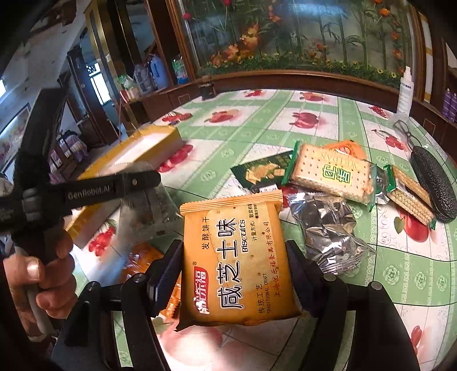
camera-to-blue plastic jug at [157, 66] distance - 1200mm
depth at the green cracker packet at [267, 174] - 197mm
